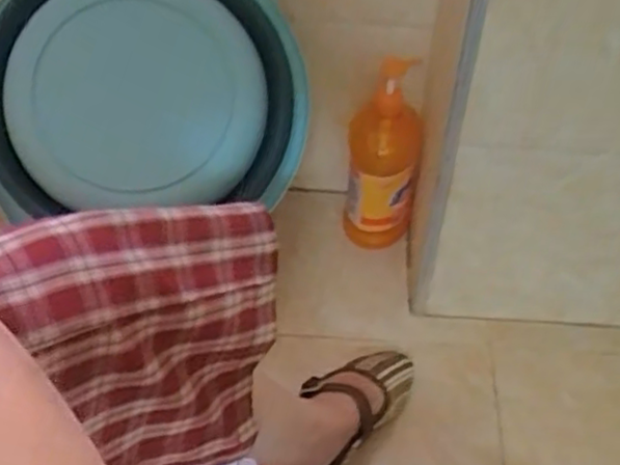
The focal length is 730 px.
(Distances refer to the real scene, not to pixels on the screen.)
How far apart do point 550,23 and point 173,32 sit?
1.346 ft

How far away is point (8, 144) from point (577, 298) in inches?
27.64

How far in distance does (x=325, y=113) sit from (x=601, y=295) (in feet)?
1.455

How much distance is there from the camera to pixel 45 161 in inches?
31.16

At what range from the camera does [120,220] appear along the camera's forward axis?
457mm

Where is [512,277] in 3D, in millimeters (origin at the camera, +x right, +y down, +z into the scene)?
(251, 56, 894)

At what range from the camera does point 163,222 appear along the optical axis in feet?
1.572

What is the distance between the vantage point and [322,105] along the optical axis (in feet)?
3.359

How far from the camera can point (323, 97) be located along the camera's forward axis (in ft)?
3.322

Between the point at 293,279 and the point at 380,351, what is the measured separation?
154 millimetres

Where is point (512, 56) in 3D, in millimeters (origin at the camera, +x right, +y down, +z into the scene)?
(192, -167, 687)

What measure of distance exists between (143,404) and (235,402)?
111 mm

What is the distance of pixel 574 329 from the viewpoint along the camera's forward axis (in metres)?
0.957

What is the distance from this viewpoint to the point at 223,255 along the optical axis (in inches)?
20.34

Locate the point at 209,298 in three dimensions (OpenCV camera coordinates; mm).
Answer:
(-69, 45, 504)

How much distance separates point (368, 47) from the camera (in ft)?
3.068

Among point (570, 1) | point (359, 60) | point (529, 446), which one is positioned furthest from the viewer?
point (359, 60)

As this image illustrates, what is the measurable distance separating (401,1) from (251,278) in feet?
1.682

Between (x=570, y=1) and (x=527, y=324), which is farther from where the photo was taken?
(x=527, y=324)

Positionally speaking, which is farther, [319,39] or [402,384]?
[319,39]

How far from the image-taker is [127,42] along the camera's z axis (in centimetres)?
85.0

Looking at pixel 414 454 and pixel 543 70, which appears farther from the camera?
pixel 414 454

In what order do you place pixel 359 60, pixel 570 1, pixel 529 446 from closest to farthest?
pixel 570 1 → pixel 529 446 → pixel 359 60
